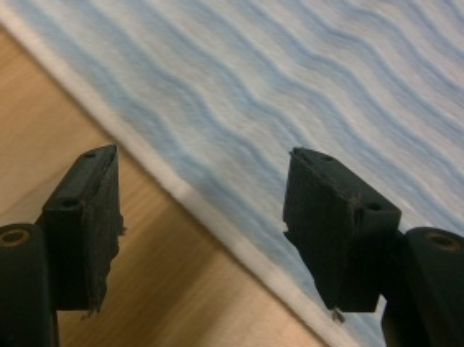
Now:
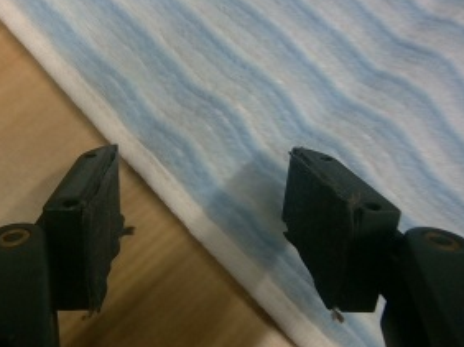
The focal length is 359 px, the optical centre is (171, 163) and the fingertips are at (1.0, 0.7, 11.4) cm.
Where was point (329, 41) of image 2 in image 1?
[273, 32]
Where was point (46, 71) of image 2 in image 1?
[41, 64]
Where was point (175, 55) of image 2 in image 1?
[146, 47]
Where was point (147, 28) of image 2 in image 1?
[122, 27]
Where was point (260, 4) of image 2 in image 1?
[215, 3]
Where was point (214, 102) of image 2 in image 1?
[178, 83]
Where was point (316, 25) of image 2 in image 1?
[262, 19]
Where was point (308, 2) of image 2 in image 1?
[255, 1]
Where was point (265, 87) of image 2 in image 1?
[219, 71]
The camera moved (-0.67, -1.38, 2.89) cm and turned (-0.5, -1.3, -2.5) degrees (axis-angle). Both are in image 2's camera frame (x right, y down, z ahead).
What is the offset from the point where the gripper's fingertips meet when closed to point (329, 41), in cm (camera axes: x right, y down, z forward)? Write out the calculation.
In image 1: (273, 32)
Lens distortion: small
Corrected for the turn = (273, 32) rotated by (0.5, 1.3, 2.5) degrees = (288, 32)
Parallax in x = 288 - 329 = -41 px
Pixels from centre = 288 - 171 = 117 px
Depth = (focal length * move right - pixels from centre * move ahead) / parallax = (359 * (-0.67) - 117 * 2.89) / (-41) = (-240.53 - 338.13) / (-41) = -578.66 / (-41) = 14.1 cm
Right of the camera = (x - centre x) * depth / focal length = (329 - 171) * 14.1 / 359 = 6.2 cm
Down from the camera = (y - centre y) * depth / focal length = (41 - 163) * 14.1 / 359 = -4.8 cm
Offset = (right, down, depth) - fingertips = (6.2, -4.8, 14.1) - (1.0, 0.7, 11.4) = (5.2, -5.5, 2.7) cm
Between the fingers? no
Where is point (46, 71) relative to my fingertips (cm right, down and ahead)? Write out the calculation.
In image 1: (41, 64)
Lens distortion: small
Corrected for the turn = (41, 64) rotated by (0.5, 1.3, 2.5) degrees = (54, 56)
Parallax in y = 56 - 71 = -15 px
Pixels from centre = 56 - 163 = -107 px
Depth = (focal length * move down - pixels from centre * move ahead) / parallax = (359 * (-1.38) - (-107) * 2.89) / (-15) = (-495.42 - (-309.23)) / (-15) = -186.19 / (-15) = 12.4 cm
Right of the camera = (x - centre x) * depth / focal length = (46 - 171) * 12.4 / 359 = -4.3 cm
Down from the camera = (y - centre y) * depth / focal length = (71 - 163) * 12.4 / 359 = -3.2 cm
Offset = (right, down, depth) - fingertips = (-4.3, -3.2, 12.4) - (1.0, 0.7, 11.4) = (-5.3, -3.9, 1.0) cm
Between the fingers? no
